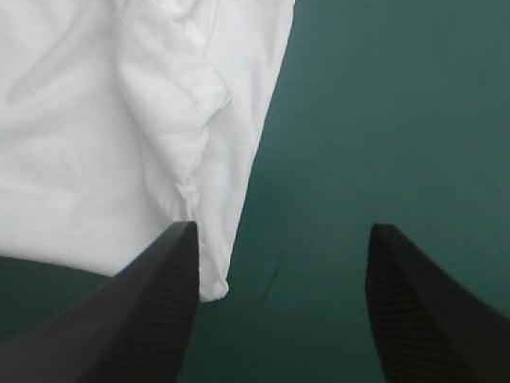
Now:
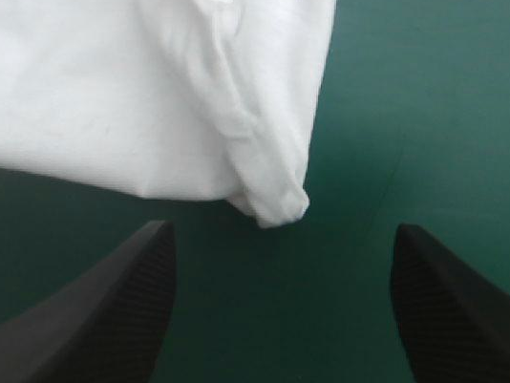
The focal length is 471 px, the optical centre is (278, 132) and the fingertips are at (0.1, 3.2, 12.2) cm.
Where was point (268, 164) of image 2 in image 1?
[208, 266]
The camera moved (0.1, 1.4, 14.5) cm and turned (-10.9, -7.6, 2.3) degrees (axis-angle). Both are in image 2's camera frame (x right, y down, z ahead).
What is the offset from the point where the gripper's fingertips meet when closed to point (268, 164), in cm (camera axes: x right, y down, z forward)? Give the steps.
Same point in image 1: (208, 266)
Lens distortion: small
With the camera's turn undone = (208, 266) rotated by (10.9, 7.6, -2.3) degrees = (276, 173)
Parallax in y = 173 - 164 = 9 px, too small to triangulate
Depth ~ 14.5 cm
Right of the camera = (x - centre x) * depth / focal length = (268 - 278) * 14.5 / 471 = -0.3 cm
Down from the camera = (y - centre y) * depth / focal length = (164 - 132) * 14.5 / 471 = 1.0 cm
From the fingertips = (right, down, depth) - fingertips = (-0.3, 1.0, 14.5) - (0.1, 3.2, 12.2) = (-0.4, -2.2, 2.3) cm
Is that point where the fingertips would close? no
